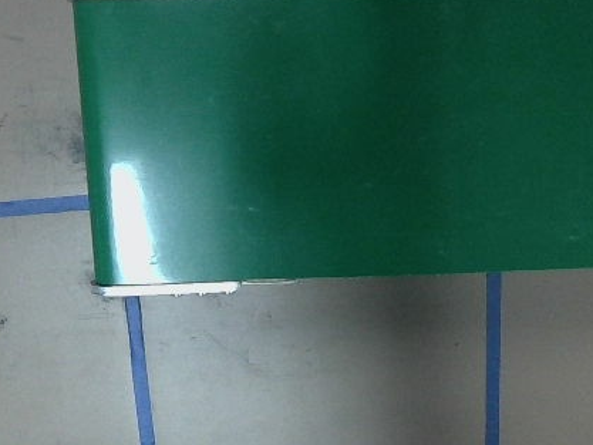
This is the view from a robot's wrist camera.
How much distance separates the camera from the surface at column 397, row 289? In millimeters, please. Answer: Its depth is about 442 mm.
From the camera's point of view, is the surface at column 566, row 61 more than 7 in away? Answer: Yes
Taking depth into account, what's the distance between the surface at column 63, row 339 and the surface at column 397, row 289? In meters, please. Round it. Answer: Just about 0.23 m.
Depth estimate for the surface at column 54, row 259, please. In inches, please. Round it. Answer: That's 17 in.
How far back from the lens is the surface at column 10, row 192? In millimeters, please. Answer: It's 411 mm away.
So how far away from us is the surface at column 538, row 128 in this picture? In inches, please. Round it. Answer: About 14 in.
